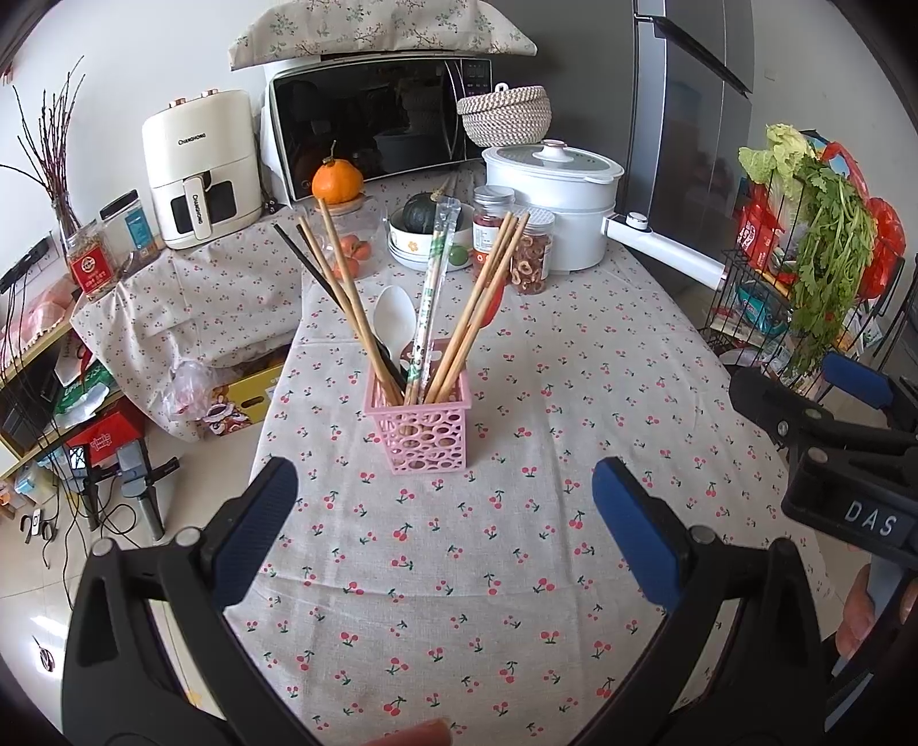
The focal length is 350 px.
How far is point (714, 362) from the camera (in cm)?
38.2
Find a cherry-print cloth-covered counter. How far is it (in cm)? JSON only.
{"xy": [459, 574], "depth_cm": 24.2}
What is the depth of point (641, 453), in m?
0.308
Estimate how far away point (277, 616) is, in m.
0.207
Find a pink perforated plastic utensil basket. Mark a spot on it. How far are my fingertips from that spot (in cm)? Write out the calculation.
Where the fingertips would meet: pixel (442, 453), depth ≈ 13.1 cm
Pink perforated plastic utensil basket: pixel (423, 428), depth ≈ 26.9 cm
Forward = object depth - fingertip depth = 26.9 - 13.1 = 13.8 cm
Right of the fingertips ≈ -1.5 cm
Down from the fingertips ≈ 1.7 cm
Total distance = √(forward² + right² + down²) = √(13.8² + (-1.5)² + 1.7²) = 14.0 cm
